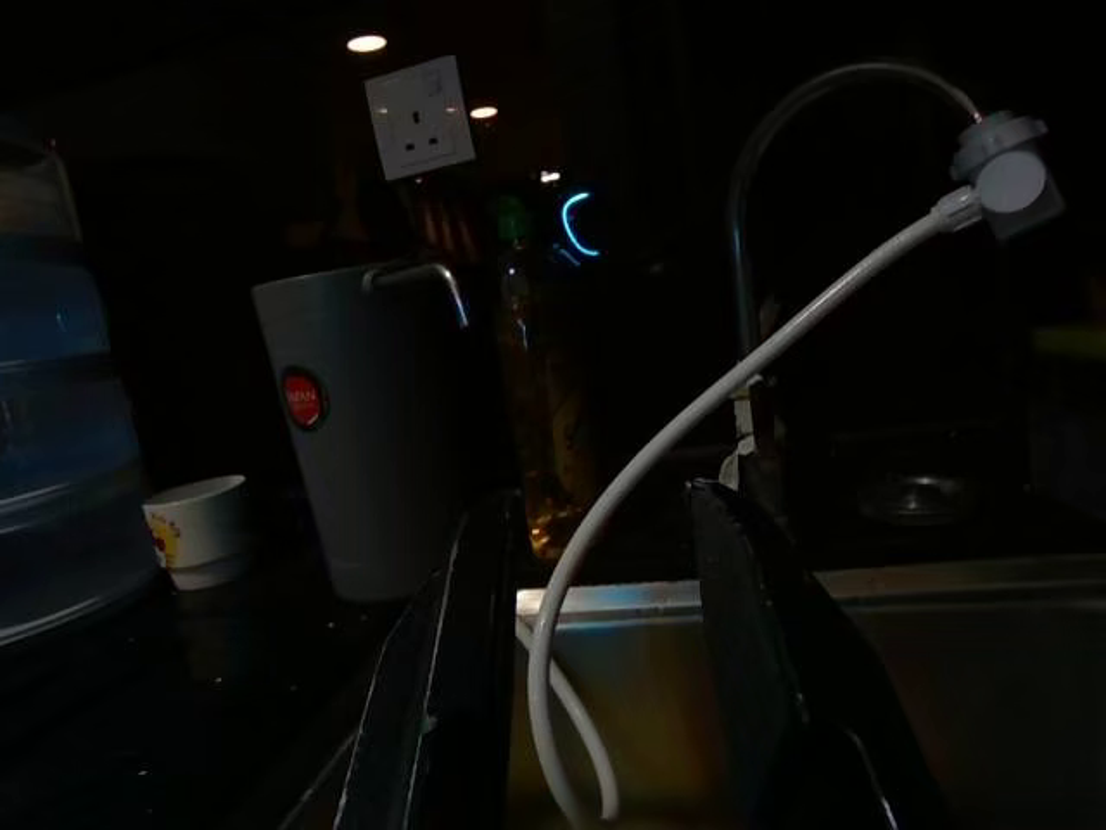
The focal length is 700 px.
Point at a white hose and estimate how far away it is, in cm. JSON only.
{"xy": [584, 727], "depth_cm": 39.9}
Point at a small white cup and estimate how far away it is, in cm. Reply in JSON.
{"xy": [197, 523], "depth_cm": 59.8}
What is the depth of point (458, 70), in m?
0.577
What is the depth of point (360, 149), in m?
0.611
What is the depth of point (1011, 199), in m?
0.340
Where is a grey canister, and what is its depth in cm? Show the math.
Location: (358, 338)
Edges: (295, 450), (459, 407)
Size in pixels = √((459 - 295)² + (450 - 407)²) = 170 px
Actual size ≈ 12.4 cm
Depth = focal length × actual size / size in pixels = 700 × 12.4 / 170 = 51.1 cm
